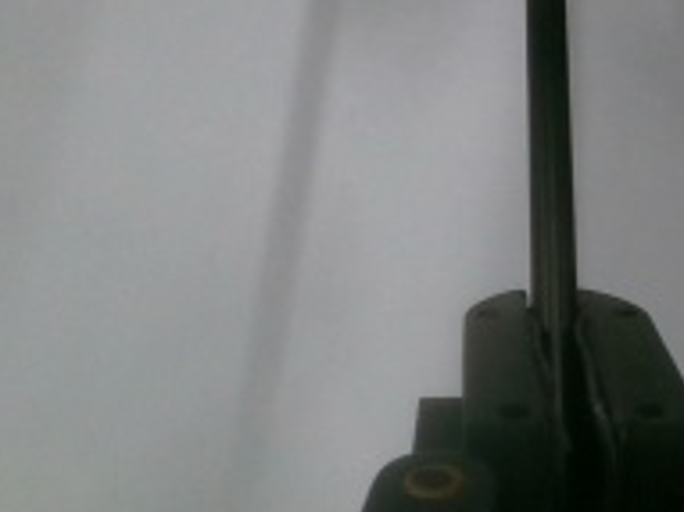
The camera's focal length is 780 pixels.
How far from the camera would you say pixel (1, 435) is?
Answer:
16.2 cm
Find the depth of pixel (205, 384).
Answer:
16.3 cm
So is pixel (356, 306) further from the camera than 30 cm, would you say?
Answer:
nope
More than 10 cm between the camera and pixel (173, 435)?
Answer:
yep
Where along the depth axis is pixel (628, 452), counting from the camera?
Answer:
7.3 cm
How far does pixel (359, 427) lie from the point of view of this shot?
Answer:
15.9 cm
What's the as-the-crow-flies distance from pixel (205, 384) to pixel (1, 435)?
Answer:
3.9 cm
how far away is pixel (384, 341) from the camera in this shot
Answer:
16.4 cm
